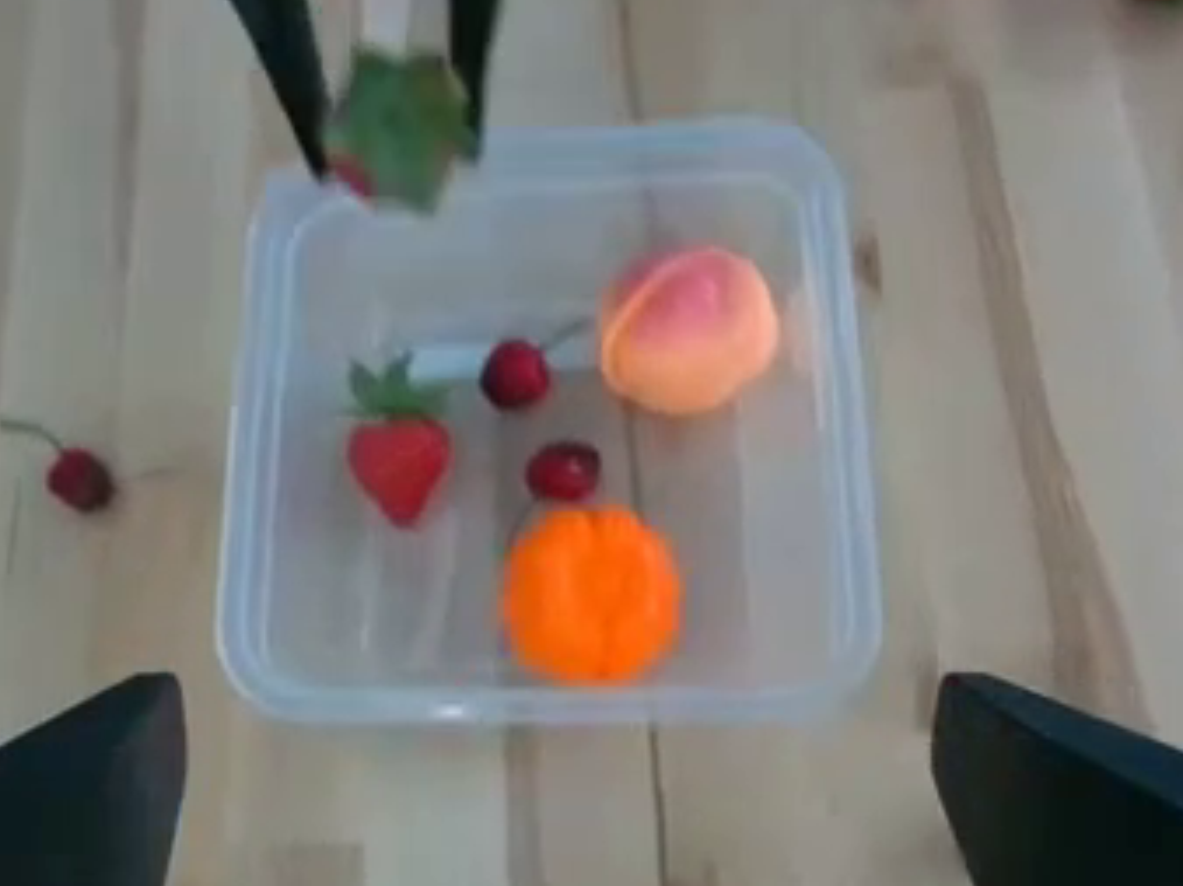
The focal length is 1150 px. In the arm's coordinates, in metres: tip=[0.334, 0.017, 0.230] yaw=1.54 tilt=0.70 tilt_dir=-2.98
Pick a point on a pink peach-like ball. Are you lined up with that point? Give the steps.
Pink peach-like ball: at (691, 323)
Going straight down, the gripper lands at: (650, 854)
Offset right in the image ≈ 0.019 m
Offset up in the image ≈ 0.145 m
Image right, in the arm's axes = (cos(yaw), sin(yaw)) = (cos(1.54), sin(1.54)) = (0.031, 1.000)
Image up, in the arm's axes = (-sin(yaw), cos(yaw)) = (-1.000, 0.031)
Move = offset right × image right + offset up × image up = 0.019 × (0.031, 1.000) + 0.145 × (-1.000, 0.031) = (-0.144, 0.023) m
Target = tip + move = (0.334, 0.017) + (-0.144, 0.023) = (0.190, 0.040) m
Length of the move = √((-0.144)² + 0.023²) = 0.146 m
Lined up (within 0.02 m)? 0.146 ≥ 0.02, so no
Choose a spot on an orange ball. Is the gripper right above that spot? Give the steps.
Orange ball: at (593, 590)
Going straight down, the gripper lands at: (650, 854)
Offset right in the image ≈ -0.012 m
Offset up in the image ≈ 0.068 m
Image right, in the arm's axes = (cos(yaw), sin(yaw)) = (cos(1.54), sin(1.54)) = (0.031, 1.000)
Image up, in the arm's axes = (-sin(yaw), cos(yaw)) = (-1.000, 0.031)
Move = offset right × image right + offset up × image up = -0.012 × (0.031, 1.000) + 0.068 × (-1.000, 0.031) = (-0.068, -0.010) m
Target = tip + move = (0.334, 0.017) + (-0.068, -0.010) = (0.266, 0.007) m
Length of the move = √((-0.068)² + (-0.010)²) = 0.069 m
Lined up (within 0.02 m)? 0.069 ≥ 0.02, so no
